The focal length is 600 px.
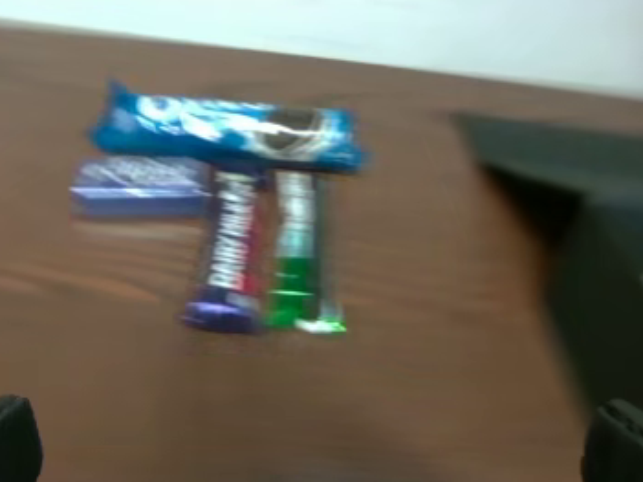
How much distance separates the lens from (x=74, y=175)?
39.9cm

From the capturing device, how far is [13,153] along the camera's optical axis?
40.8 cm

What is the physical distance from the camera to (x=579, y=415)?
0.310m

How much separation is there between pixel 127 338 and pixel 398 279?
162 mm

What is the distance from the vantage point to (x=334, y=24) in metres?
0.613

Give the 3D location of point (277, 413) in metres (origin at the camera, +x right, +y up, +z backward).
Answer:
(-0.021, -0.081, -0.283)

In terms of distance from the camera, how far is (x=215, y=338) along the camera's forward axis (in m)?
0.312

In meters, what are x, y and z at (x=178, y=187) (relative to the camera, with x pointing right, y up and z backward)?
(-0.089, 0.033, -0.367)

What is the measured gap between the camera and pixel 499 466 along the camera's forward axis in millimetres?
281

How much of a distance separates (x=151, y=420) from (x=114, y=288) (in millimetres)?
87

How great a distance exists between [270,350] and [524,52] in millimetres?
484

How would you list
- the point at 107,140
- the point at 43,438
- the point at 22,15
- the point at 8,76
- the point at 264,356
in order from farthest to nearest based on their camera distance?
the point at 22,15
the point at 8,76
the point at 107,140
the point at 264,356
the point at 43,438

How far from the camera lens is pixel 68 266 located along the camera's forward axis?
1.095ft

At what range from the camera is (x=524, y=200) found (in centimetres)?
45.8

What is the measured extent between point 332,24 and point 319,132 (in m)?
0.255

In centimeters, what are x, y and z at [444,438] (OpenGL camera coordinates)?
(5.8, -9.4, -28.7)

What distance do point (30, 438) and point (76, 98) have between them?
438mm

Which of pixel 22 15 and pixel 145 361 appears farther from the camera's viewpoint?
pixel 22 15

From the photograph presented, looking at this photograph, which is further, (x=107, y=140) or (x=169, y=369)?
(x=107, y=140)

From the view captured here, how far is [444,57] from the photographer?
0.639 metres

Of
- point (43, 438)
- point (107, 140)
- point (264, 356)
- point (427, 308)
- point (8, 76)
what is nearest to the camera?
point (43, 438)

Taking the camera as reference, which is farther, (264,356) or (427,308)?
(427,308)
